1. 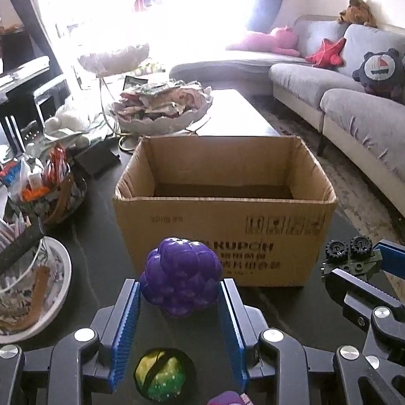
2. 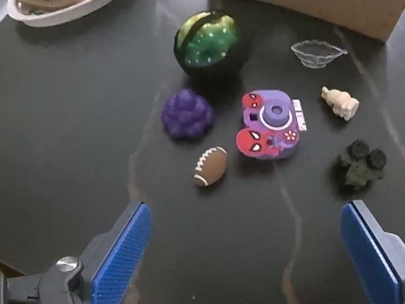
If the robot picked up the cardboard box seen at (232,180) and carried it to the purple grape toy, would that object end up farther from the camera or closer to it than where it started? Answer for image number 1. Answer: Closer.
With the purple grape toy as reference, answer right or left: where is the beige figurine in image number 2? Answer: Right.
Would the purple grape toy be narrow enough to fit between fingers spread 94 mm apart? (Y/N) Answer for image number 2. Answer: Y.
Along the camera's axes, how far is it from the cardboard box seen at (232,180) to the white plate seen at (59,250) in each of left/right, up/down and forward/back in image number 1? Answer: 276 mm to the left, then 109 mm down, then 27 mm forward.
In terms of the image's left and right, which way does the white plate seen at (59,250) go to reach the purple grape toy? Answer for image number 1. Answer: Right.
